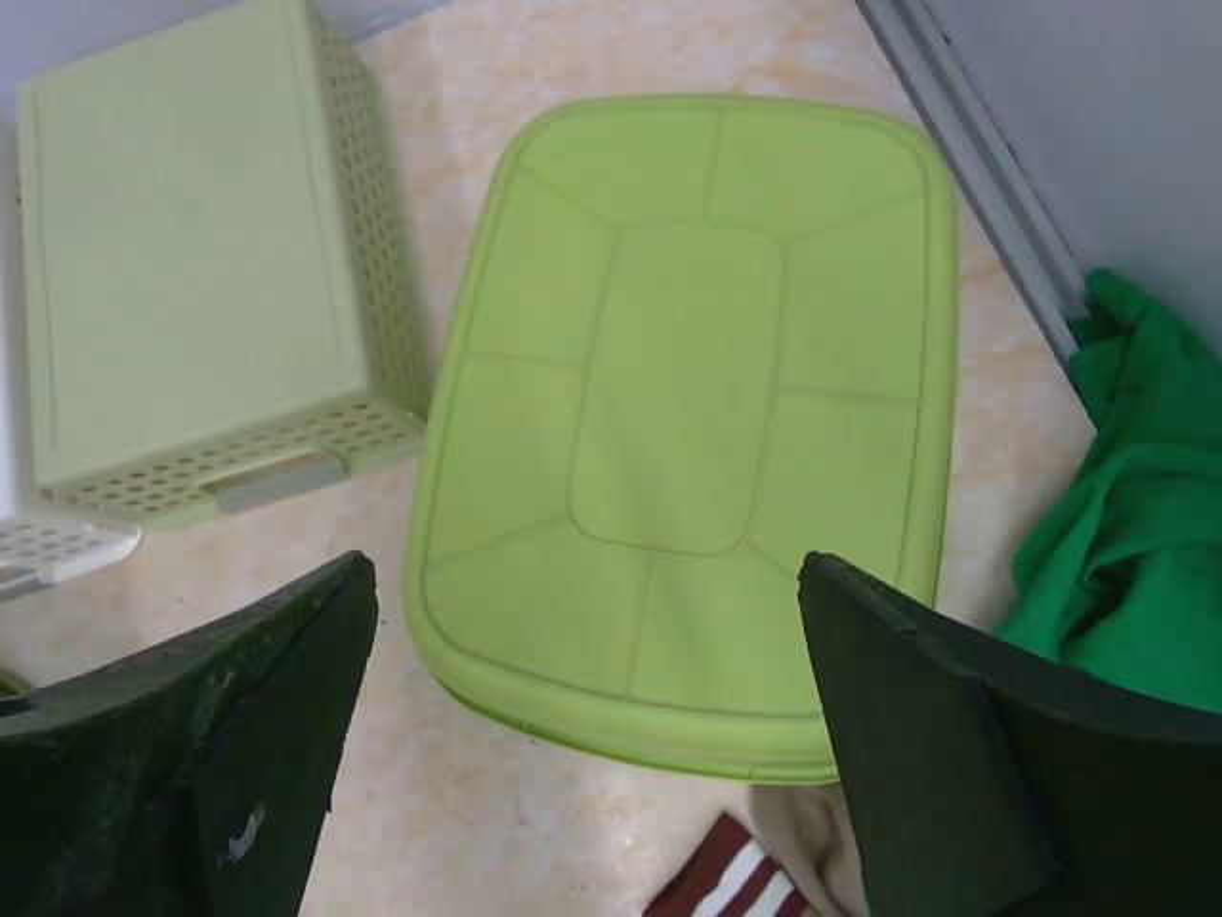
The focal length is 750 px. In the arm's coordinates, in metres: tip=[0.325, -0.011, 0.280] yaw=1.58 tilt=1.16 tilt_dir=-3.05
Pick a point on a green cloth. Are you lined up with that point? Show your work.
Green cloth: at (1146, 518)
Going straight down, the gripper lands at: (671, 629)
Gap right in the picture ≈ 0.213 m
Gap up in the picture ≈ 0.050 m
Picture right, in the arm's axes = (cos(yaw), sin(yaw)) = (cos(1.58), sin(1.58)) = (-0.009, 1.000)
Picture up, in the arm's axes = (-sin(yaw), cos(yaw)) = (-1.000, -0.009)
Move = gap right × picture right + gap up × picture up = 0.213 × (-0.009, 1.000) + 0.050 × (-1.000, -0.009) = (-0.052, 0.213) m
New position = tip + move = (0.325, -0.011) + (-0.052, 0.213) = (0.273, 0.202) m
Distance to move = √((-0.052)² + 0.213²) = 0.219 m
Lined up (within 0.02 m)? 0.219 ≥ 0.02, so no
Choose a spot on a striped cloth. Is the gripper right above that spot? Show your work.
Striped cloth: at (711, 870)
Going straight down, the gripper lands at: (671, 629)
Gap right in the picture ≈ 0.011 m
Gap up in the picture ≈ -0.111 m
Picture right, in the arm's axes = (cos(yaw), sin(yaw)) = (cos(1.58), sin(1.58)) = (-0.009, 1.000)
Picture up, in the arm's axes = (-sin(yaw), cos(yaw)) = (-1.000, -0.009)
Move = gap right × picture right + gap up × picture up = 0.011 × (-0.009, 1.000) + (-0.111) × (-1.000, -0.009) = (0.111, 0.012) m
New position = tip + move = (0.325, -0.011) + (0.111, 0.012) = (0.436, 0.001) m
Distance to move = √(0.111² + 0.012²) = 0.112 m
Lined up (within 0.02 m)? 0.112 ≥ 0.02, so no
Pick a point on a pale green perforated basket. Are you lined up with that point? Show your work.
Pale green perforated basket: at (193, 287)
Going straight down, the gripper lands at: (671, 629)
Gap right in the picture ≈ -0.252 m
Gap up in the picture ≈ 0.179 m
Picture right, in the arm's axes = (cos(yaw), sin(yaw)) = (cos(1.58), sin(1.58)) = (-0.009, 1.000)
Picture up, in the arm's axes = (-sin(yaw), cos(yaw)) = (-1.000, -0.009)
Move = gap right × picture right + gap up × picture up = -0.252 × (-0.009, 1.000) + 0.179 × (-1.000, -0.009) = (-0.177, -0.254) m
New position = tip + move = (0.325, -0.011) + (-0.177, -0.254) = (0.148, -0.265) m
Distance to move = √((-0.177)² + (-0.254)²) = 0.310 m
Lined up (within 0.02 m)? 0.310 ≥ 0.02, so no
